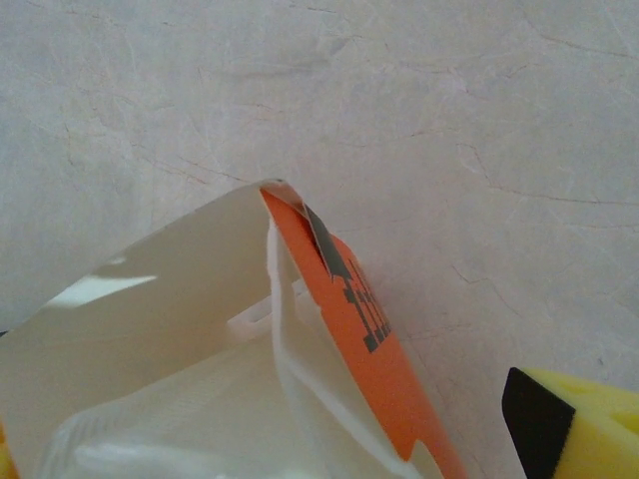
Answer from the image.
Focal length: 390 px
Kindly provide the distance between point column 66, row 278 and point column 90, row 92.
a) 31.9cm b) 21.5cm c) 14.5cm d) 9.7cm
d
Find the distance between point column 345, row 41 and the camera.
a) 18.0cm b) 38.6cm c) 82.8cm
a
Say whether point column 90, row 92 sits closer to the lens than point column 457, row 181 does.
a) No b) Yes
a
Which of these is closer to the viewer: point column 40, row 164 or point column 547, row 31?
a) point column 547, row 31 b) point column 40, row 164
a
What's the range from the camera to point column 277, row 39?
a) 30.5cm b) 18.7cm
b
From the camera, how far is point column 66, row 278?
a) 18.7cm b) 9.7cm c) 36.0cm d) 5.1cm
a
